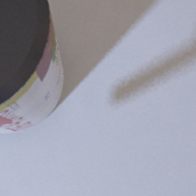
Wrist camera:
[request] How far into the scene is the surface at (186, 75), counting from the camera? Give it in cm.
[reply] 23.0 centimetres.
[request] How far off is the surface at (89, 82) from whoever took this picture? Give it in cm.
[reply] 22.6 centimetres.
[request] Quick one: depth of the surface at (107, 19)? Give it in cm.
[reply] 23.3 centimetres.
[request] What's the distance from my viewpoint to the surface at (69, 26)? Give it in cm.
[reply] 23.1 centimetres.
